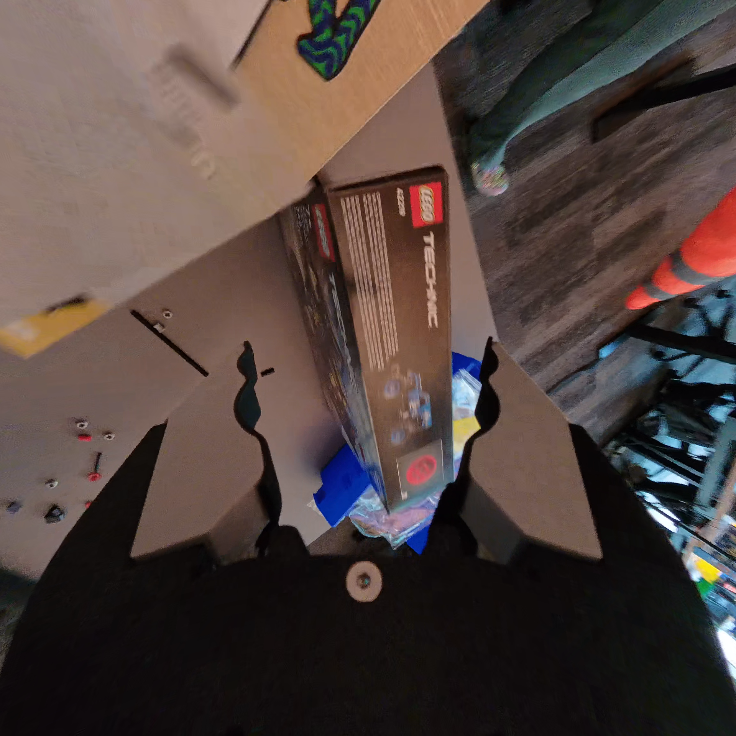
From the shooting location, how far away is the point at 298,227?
0.235m

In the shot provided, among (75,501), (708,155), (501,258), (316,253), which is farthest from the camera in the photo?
(708,155)

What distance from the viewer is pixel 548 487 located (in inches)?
2.72

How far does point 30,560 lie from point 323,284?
471mm

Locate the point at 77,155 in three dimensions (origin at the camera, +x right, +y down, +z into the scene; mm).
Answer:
(-52, -38, 55)

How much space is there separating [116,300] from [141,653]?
10.2 cm

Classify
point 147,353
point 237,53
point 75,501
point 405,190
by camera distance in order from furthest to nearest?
point 75,501, point 147,353, point 405,190, point 237,53

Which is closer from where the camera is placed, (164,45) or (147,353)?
(164,45)

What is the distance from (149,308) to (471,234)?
38.7 centimetres

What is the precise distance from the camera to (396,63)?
0.099 meters

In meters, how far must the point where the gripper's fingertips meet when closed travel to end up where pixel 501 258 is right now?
1.411

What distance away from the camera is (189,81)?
0.058m

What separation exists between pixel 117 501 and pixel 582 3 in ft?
5.834

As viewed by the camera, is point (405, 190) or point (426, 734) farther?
point (405, 190)

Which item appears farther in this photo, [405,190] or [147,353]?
[147,353]

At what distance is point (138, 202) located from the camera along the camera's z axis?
6.0 cm

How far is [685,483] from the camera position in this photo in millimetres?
2666

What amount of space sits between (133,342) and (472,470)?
35.5 centimetres

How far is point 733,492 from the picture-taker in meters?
1.612

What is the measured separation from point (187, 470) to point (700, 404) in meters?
3.345

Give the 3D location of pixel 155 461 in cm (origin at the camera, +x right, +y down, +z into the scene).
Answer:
(-5.1, 2.2, 7.3)

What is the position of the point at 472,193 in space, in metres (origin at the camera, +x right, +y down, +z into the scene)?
(0.401, -0.668, 1.184)

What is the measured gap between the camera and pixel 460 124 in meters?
1.064

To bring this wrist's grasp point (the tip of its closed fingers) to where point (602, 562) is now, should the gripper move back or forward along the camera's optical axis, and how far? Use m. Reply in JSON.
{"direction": "back", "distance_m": 0.096}

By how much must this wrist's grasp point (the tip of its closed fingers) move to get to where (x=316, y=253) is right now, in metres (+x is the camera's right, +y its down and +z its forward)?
(-0.036, -0.063, 0.058)

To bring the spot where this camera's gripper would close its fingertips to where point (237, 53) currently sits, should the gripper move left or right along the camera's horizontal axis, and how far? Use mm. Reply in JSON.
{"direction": "left", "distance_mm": 42}

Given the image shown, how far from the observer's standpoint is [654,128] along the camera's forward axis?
54.64 inches
